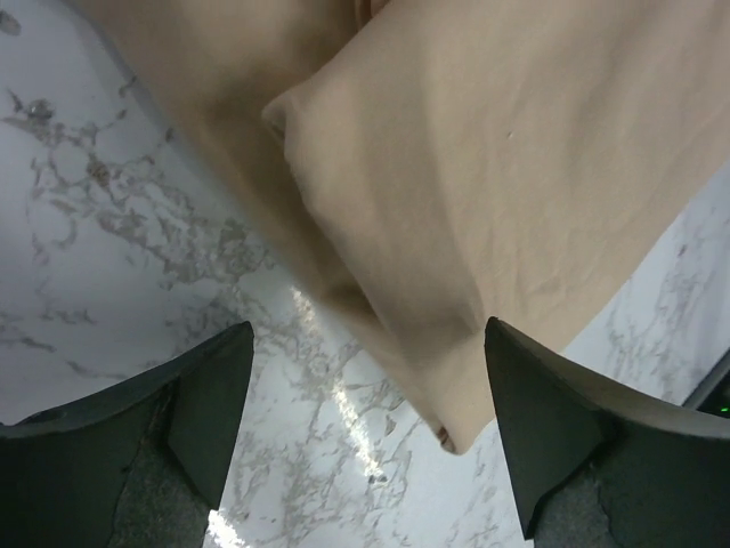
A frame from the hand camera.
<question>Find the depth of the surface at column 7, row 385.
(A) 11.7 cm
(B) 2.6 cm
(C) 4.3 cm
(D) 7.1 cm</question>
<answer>A</answer>
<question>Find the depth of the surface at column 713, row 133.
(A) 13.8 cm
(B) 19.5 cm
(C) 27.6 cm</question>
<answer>B</answer>
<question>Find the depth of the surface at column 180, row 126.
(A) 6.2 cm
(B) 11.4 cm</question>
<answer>B</answer>
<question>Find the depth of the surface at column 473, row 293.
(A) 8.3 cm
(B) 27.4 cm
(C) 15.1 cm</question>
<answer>C</answer>
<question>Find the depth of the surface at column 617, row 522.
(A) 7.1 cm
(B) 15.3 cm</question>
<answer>A</answer>
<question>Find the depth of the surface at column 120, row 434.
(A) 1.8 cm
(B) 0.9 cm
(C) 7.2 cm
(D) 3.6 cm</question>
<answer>C</answer>
